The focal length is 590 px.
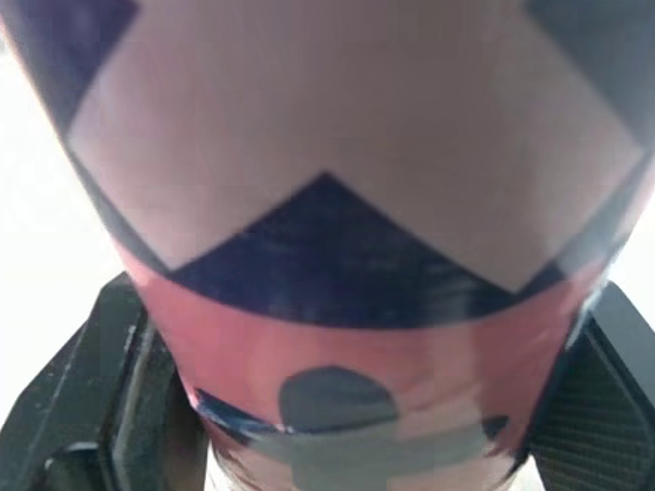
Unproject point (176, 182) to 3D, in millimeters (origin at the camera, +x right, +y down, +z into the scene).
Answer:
(-12, -5, 47)

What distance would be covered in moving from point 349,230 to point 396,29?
0.017 m

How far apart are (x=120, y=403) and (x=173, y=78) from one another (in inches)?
1.41

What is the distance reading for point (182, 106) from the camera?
4.1cm

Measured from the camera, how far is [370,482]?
65 mm

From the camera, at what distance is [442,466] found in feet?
0.213

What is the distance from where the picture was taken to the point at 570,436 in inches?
2.78

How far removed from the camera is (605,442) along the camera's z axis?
0.066 metres

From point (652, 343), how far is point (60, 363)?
0.215ft

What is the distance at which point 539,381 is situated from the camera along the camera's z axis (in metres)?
0.064

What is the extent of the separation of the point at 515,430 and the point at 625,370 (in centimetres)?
1.3

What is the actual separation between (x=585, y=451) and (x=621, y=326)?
0.048ft

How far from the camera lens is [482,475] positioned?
0.231 ft

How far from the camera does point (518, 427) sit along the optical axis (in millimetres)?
68

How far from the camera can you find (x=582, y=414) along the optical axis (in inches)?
2.69

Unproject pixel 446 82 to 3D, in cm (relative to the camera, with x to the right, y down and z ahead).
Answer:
(0.8, -1.1, 3.9)

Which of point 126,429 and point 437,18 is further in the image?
point 126,429

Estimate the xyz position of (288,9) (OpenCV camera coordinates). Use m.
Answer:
(-0.002, -0.014, 0.035)

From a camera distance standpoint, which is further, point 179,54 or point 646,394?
point 646,394

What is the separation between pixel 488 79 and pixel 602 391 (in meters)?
0.042
